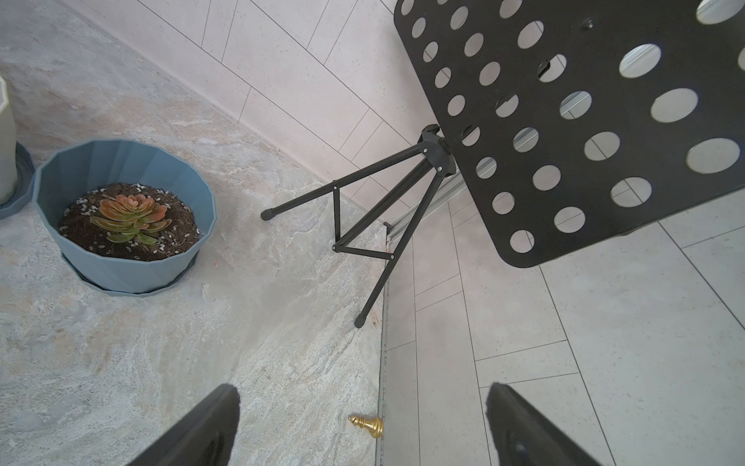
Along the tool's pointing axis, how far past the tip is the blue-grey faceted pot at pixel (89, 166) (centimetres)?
21.7 centimetres
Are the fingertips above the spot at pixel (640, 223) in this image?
no
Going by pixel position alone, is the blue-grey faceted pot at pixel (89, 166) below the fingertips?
no
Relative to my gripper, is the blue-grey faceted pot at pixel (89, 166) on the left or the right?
left
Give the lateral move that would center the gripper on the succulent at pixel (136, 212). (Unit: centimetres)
left: 24.9 centimetres
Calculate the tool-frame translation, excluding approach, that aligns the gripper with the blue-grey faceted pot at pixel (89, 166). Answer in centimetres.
left: 28.9 centimetres, up: 3.8 centimetres
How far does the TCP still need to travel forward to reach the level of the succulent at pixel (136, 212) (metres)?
0.208 metres
